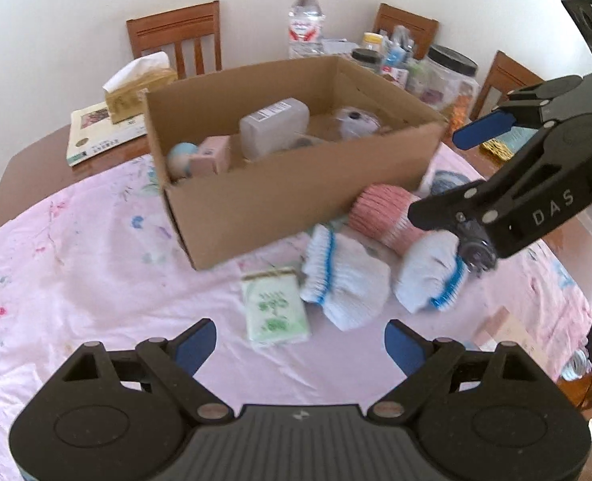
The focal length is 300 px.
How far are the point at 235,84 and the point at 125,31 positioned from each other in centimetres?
99.7

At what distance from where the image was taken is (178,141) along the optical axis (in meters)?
0.373

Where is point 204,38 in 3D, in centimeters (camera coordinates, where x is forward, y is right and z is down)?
(100.4, -38.9, -85.9)

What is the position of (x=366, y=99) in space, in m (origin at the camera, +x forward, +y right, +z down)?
(0.380, 0.098, -0.200)

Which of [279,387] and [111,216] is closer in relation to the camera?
[279,387]

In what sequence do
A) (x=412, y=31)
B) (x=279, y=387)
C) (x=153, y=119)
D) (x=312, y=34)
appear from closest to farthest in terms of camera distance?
(x=279, y=387), (x=153, y=119), (x=312, y=34), (x=412, y=31)

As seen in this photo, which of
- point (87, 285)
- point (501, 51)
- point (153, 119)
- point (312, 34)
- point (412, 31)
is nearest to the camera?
point (87, 285)

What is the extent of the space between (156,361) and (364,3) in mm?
1746

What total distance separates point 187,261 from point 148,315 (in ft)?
0.217

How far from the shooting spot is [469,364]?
8.1cm

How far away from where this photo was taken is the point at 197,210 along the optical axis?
0.696 feet

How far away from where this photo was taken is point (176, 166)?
0.317 m

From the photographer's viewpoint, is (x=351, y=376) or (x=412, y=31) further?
(x=412, y=31)

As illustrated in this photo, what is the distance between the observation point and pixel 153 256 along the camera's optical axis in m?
0.278

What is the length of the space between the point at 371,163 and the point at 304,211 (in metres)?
0.077

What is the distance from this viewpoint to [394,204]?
284 mm

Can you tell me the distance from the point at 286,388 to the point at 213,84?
35.7 cm

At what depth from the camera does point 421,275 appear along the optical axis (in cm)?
23.7

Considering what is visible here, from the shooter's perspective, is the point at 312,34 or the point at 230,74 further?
the point at 312,34

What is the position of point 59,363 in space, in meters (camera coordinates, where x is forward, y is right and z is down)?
(0.192, -0.220, 0.110)

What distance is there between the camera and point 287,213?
0.266 meters

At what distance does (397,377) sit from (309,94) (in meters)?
0.398

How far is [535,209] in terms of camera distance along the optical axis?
8.2 centimetres
